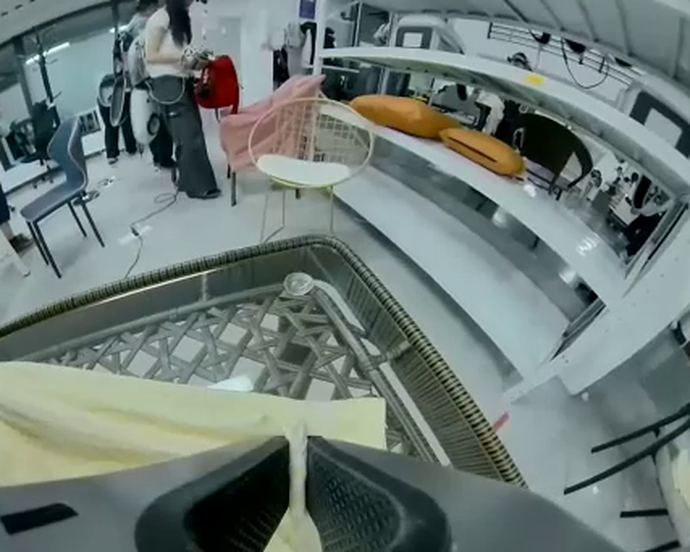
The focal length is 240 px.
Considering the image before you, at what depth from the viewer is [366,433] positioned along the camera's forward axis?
13.5 cm

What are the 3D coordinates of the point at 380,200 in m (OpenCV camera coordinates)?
(0.237, -0.493, 1.623)

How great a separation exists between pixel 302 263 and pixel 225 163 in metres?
2.487

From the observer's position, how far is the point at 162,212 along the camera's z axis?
1478mm

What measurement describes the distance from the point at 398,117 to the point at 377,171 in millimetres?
999

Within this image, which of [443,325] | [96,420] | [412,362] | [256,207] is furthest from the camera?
[256,207]

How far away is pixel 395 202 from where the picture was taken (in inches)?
64.28

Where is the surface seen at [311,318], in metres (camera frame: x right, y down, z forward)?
(-0.031, 0.040, 0.224)

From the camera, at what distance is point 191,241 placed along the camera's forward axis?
128.4 cm

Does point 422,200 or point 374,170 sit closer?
point 422,200

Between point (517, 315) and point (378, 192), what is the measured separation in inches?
44.77

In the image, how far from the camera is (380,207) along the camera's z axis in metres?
1.554

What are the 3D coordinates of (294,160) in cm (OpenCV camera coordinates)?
(-21.8, -54.8, 110.4)

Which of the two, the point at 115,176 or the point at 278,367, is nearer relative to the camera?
the point at 278,367

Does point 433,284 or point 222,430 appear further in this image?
point 433,284

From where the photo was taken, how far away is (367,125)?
1.195 metres

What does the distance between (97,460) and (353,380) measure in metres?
0.209

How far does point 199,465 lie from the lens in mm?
55

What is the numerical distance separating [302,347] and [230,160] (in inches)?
70.67

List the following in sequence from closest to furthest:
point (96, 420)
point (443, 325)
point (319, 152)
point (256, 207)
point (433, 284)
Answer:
point (96, 420) < point (443, 325) < point (433, 284) < point (256, 207) < point (319, 152)

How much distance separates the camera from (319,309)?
0.764 feet

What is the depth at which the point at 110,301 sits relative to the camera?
0.180 metres

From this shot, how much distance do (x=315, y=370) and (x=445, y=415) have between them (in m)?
0.111
